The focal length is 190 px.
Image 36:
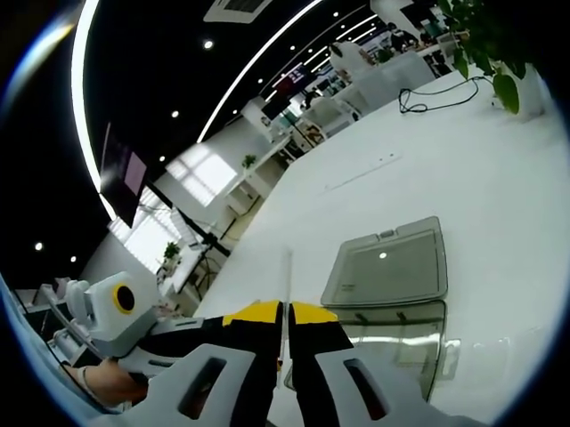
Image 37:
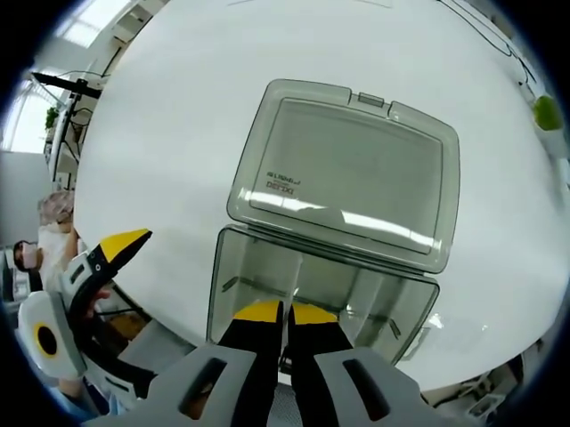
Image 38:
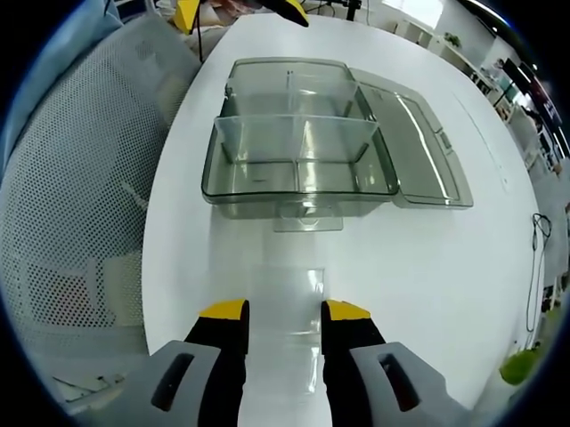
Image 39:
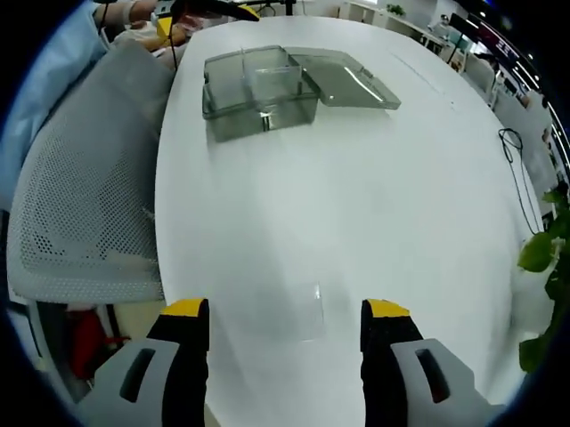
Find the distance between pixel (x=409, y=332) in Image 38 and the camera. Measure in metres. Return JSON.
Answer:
{"result_m": 0.11}
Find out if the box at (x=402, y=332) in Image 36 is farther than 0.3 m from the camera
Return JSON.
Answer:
{"result": false}
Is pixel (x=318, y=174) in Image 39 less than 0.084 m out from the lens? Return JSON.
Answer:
{"result": false}
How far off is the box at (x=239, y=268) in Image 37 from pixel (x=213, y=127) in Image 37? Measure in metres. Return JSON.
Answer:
{"result_m": 0.14}
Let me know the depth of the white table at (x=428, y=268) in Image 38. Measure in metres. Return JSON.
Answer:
{"result_m": 0.13}
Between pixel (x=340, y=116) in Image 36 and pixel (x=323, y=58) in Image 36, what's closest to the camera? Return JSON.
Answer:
{"result": "pixel (x=340, y=116) in Image 36"}
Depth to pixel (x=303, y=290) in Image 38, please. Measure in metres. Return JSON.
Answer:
{"result_m": 0.12}
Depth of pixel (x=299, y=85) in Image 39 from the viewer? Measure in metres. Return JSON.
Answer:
{"result_m": 0.18}
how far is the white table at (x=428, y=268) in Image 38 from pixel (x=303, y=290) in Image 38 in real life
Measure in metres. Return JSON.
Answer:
{"result_m": 0.11}
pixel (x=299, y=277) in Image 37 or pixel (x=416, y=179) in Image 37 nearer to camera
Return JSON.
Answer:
{"result": "pixel (x=416, y=179) in Image 37"}
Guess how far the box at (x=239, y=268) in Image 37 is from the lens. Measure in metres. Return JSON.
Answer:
{"result_m": 0.17}
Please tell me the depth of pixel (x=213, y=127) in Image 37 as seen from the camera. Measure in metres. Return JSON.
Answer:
{"result_m": 0.17}
